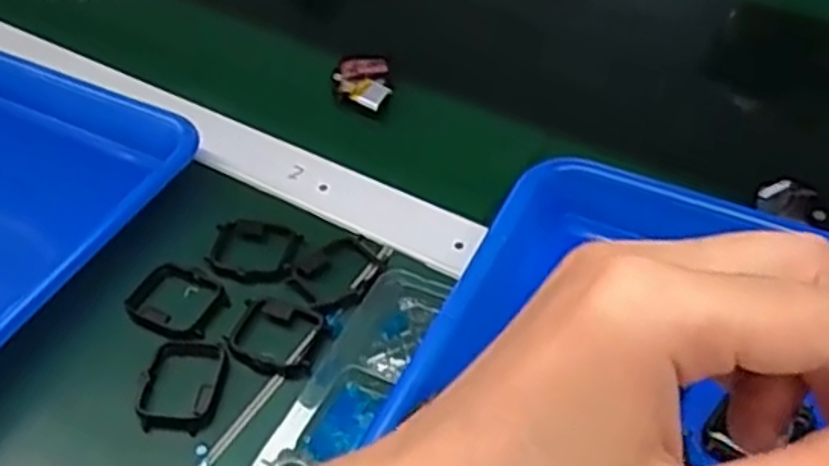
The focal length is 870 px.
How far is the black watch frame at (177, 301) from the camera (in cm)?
44.2
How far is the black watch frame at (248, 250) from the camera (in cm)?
46.4
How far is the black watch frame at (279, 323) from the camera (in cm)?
42.7
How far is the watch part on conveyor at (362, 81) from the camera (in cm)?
55.4
